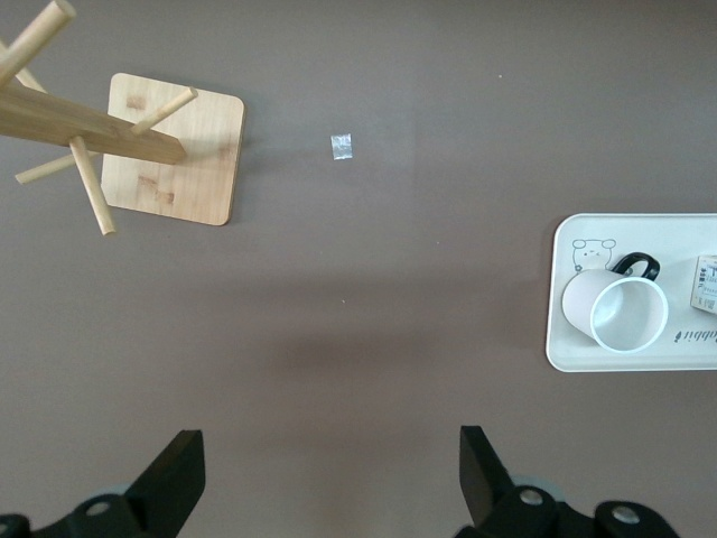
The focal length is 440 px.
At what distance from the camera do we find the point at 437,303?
0.59 meters

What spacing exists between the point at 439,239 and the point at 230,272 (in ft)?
0.92

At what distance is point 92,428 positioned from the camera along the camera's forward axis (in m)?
0.60

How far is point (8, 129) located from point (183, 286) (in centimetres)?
32.2

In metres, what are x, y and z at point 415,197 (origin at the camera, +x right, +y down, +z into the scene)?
(0.068, -0.098, 0.561)

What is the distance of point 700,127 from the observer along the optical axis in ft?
1.83

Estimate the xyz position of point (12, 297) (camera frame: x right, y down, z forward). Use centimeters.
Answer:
(-46.0, 3.1, 56.6)

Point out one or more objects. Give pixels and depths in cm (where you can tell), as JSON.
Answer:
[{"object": "rack", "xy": [168, 145], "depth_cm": 48.4}, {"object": "milk", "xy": [705, 283]}, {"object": "cup", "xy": [621, 312], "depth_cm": 59.2}, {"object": "tray", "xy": [565, 336], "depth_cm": 59.7}]

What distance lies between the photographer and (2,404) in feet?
1.94

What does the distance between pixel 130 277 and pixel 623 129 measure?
669 mm

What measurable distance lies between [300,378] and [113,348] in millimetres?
255

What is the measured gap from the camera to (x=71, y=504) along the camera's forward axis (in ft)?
2.02

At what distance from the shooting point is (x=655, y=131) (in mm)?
556

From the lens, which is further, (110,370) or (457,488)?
(457,488)

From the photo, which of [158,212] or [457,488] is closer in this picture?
[158,212]

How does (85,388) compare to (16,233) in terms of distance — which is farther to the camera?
(85,388)

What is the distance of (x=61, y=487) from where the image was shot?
0.61 m

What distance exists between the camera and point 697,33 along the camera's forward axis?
536mm
